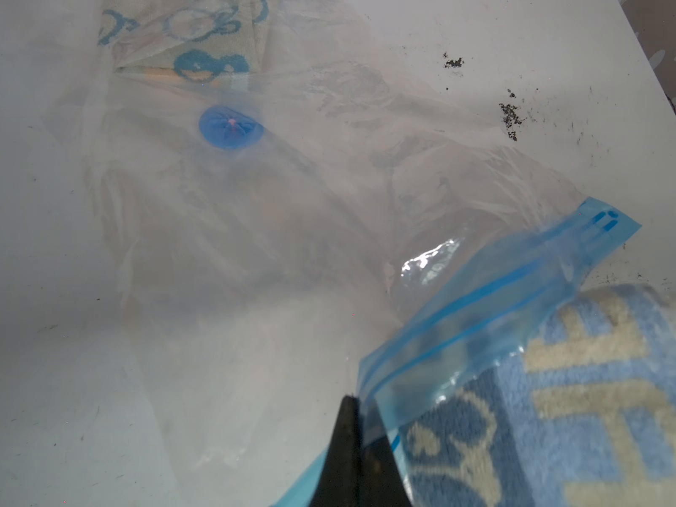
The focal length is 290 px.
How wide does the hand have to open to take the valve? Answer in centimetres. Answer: 4
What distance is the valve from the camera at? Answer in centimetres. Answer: 27
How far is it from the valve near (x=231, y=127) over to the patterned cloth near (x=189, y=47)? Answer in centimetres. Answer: 9
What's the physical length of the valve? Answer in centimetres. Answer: 5
